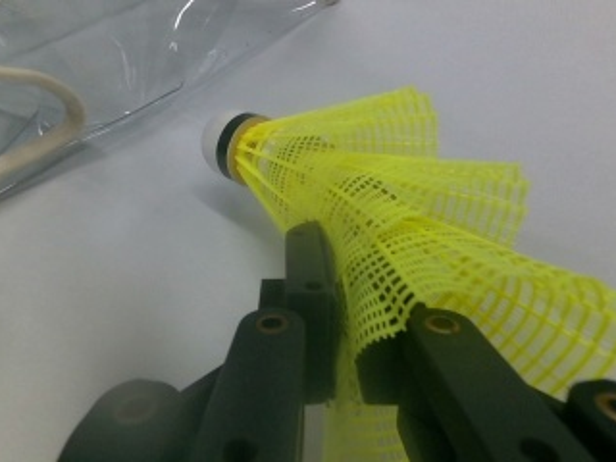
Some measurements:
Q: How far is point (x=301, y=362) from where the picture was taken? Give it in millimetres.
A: 60 mm
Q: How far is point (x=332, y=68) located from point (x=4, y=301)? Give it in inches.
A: 7.3 in
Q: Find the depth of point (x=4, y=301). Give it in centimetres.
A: 14.7 cm
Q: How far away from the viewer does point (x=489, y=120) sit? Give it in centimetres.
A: 19.5 cm
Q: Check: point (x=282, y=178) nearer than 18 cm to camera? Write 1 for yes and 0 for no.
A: 1
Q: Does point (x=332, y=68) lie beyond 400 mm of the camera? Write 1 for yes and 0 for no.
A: 0
